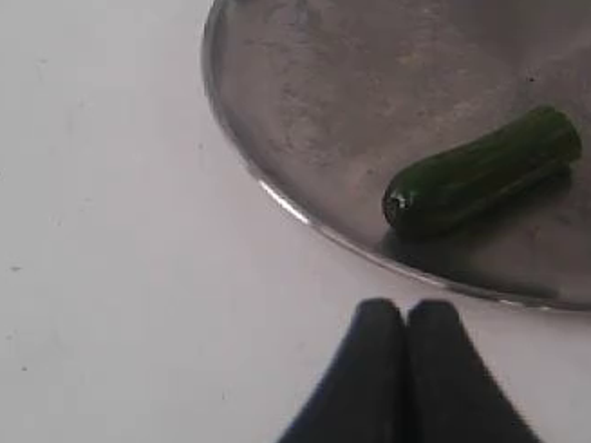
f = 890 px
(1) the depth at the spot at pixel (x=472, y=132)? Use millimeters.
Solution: It's about 336 mm away.
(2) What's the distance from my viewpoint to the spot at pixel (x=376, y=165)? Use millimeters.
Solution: It's roughly 327 mm from the lens.
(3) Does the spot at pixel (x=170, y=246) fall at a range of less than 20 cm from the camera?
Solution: No.
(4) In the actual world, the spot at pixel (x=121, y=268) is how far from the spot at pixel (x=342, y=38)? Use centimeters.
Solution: Just about 13.7 cm.
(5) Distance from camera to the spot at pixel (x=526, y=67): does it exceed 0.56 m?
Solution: No.
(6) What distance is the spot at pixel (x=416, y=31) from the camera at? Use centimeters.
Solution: Close to 37.4 cm.
